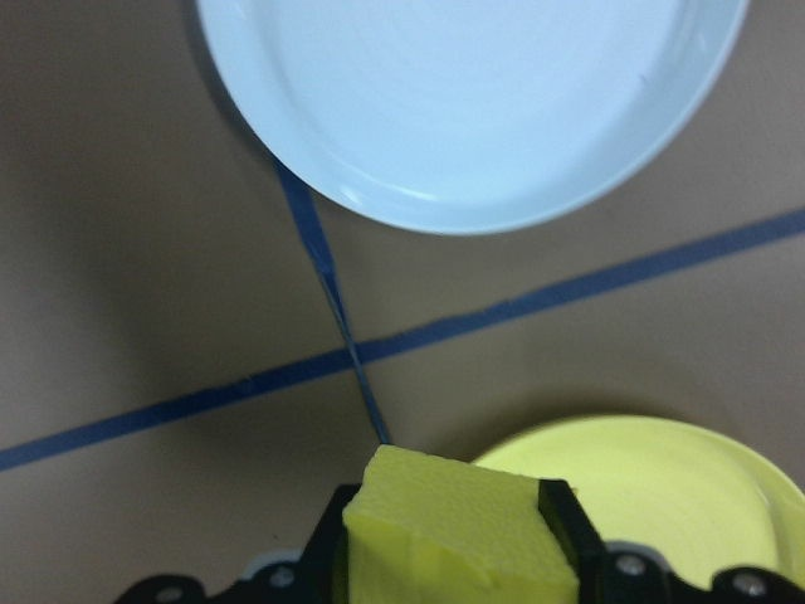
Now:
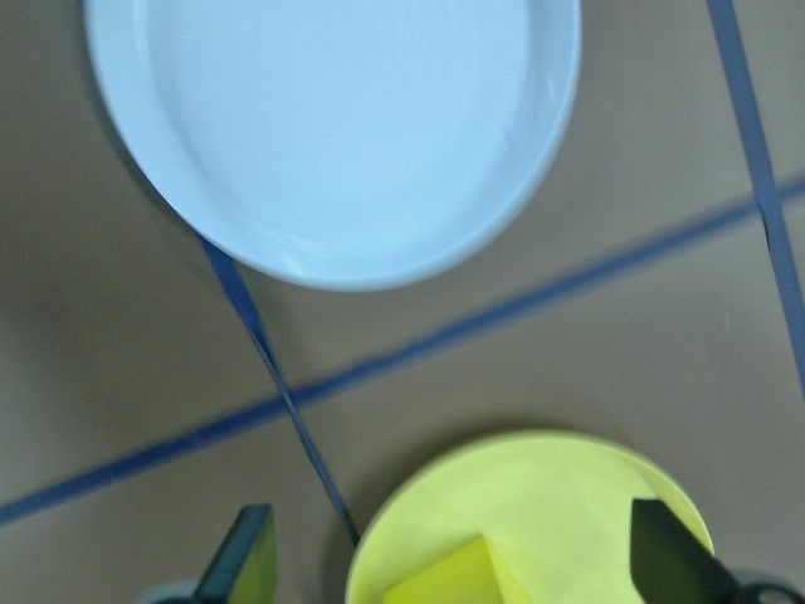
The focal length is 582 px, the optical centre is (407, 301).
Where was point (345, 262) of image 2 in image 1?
[435, 202]
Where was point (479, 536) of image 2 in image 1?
hidden
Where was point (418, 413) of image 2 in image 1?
[496, 383]
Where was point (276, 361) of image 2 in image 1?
[345, 310]
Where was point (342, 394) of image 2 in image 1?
[414, 353]
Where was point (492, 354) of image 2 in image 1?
[589, 324]
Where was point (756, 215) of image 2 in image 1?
out of view
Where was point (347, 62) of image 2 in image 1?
out of view
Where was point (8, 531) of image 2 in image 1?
[47, 464]
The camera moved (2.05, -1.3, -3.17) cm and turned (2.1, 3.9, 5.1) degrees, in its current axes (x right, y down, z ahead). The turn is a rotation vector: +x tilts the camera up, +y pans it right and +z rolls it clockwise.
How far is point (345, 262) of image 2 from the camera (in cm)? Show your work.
In image 1: (435, 202)
Lens distortion: small
Corrected for the turn = (435, 202) rotated by (-2.1, -3.9, -5.1) degrees = (387, 224)
Disparity in x = 387 − 345 = 42 px
Pixels from centre = 387 − 407 = -20 px
Depth = (focal length × move right − pixels from centre × move ahead) ÷ disparity = (582 × 2.05 − (-20) × (-3.17)) ÷ 42 = (1193.1 − 63.4) ÷ 42 = 1129.7 ÷ 42 = 26.9 cm
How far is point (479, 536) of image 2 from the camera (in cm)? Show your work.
In image 1: hidden, so can't triangulate
Depth ≈ 30.8 cm
